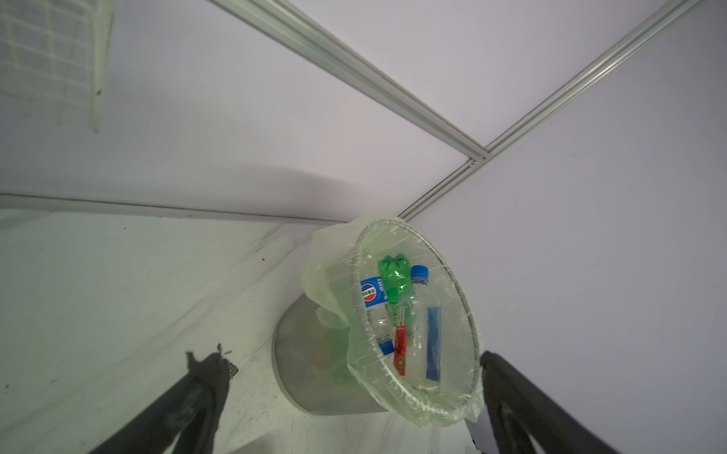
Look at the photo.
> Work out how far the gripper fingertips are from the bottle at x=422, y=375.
332 mm
